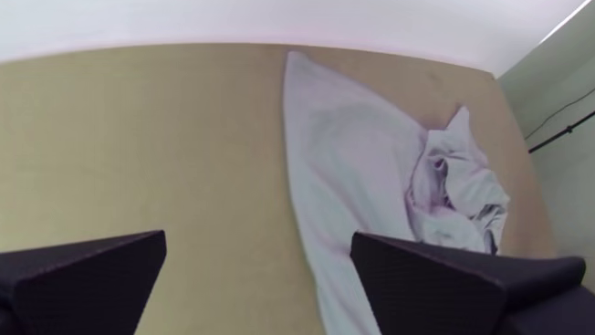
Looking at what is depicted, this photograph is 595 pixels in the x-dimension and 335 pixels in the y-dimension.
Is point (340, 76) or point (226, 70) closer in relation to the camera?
point (226, 70)

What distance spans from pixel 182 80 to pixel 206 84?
0.03m

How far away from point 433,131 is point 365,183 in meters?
0.14

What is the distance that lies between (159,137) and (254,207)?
0.12 m

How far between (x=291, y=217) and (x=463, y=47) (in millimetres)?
556

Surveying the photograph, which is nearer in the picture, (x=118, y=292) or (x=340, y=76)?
(x=118, y=292)

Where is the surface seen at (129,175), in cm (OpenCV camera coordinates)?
(-15.6, 0.9, 26.5)

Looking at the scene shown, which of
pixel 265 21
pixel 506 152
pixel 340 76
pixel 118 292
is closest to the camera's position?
pixel 118 292

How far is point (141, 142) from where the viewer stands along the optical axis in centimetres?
28.0

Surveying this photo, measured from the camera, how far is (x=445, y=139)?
0.42m

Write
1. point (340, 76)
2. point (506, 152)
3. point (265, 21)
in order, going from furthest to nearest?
point (506, 152) → point (340, 76) → point (265, 21)

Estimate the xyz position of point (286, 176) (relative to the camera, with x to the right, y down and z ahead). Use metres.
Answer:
(-0.012, 0.010, 0.333)

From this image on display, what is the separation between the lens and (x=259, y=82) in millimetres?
363

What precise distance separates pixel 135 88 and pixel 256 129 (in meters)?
0.14

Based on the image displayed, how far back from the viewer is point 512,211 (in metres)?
0.51

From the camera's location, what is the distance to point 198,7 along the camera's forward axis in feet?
1.02

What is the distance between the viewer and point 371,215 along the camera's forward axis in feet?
1.18

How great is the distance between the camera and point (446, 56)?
601 mm

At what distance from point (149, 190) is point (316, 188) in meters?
0.17

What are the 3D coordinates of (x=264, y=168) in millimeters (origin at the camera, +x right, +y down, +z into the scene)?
(-34, 1, 326)

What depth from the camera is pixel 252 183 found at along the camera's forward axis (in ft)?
1.03

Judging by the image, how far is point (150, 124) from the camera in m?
0.29

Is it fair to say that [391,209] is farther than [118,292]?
Yes
